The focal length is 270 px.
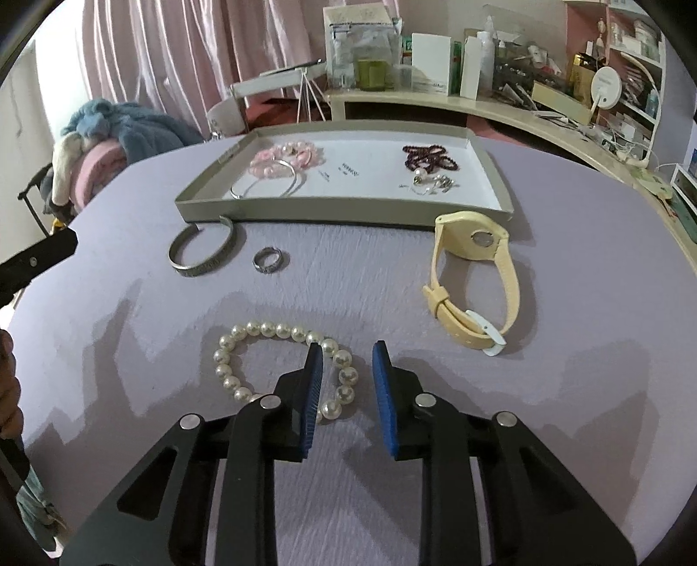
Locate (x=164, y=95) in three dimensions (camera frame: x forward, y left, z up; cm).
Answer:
(82.4, 88.8, 90.6)

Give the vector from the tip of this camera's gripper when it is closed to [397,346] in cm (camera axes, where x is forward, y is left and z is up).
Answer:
(1.1, -2.5, 0.2)

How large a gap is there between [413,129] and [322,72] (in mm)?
487

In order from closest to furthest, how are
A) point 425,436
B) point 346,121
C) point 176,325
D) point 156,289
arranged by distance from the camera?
point 425,436, point 176,325, point 156,289, point 346,121

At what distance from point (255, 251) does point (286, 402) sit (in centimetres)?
14.4

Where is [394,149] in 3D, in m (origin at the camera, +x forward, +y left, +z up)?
(0.293, -0.057, 0.161)

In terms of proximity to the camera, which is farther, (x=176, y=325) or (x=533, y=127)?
(x=533, y=127)

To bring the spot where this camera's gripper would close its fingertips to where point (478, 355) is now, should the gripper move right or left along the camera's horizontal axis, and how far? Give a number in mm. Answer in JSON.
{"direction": "right", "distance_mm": 71}

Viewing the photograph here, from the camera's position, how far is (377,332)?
0.15 meters

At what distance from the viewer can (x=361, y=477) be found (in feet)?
0.32

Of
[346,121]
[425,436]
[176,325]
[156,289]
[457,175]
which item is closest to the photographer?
[425,436]

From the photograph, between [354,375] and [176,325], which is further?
[176,325]

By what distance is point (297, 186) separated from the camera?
251 millimetres

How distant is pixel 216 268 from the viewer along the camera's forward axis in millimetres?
190

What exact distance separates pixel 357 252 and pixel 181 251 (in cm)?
15.8

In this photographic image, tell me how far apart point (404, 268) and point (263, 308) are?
9.4 centimetres

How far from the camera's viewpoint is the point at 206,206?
0.21 metres

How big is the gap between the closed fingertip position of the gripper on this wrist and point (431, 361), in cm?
4.4

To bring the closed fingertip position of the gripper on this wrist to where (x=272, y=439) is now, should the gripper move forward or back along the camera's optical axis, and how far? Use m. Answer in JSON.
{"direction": "back", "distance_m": 0.064}

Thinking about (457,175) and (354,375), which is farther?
(457,175)

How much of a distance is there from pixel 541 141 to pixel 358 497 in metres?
0.77

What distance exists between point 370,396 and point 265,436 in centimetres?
7.1

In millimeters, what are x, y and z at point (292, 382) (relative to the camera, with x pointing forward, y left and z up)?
(90, 20, -35)

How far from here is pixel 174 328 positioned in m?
0.16

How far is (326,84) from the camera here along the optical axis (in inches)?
23.52

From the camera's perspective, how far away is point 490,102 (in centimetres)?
57.3

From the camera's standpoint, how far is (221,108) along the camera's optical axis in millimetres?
534
